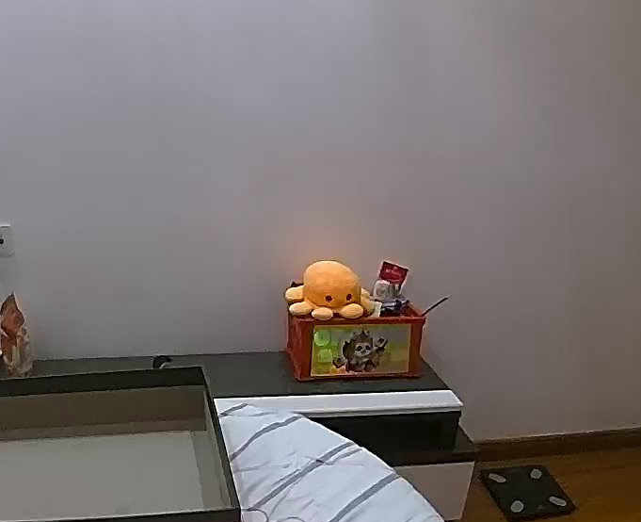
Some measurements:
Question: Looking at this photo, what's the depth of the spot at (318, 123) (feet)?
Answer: 5.0 ft

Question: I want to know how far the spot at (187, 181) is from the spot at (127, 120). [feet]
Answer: 0.7 ft

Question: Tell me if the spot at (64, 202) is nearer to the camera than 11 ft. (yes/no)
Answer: yes

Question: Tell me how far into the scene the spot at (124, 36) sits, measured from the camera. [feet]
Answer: 4.5 ft

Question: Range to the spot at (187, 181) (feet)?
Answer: 4.8 ft

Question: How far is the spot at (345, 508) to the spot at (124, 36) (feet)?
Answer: 4.3 ft

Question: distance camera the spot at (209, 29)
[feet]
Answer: 4.6 ft

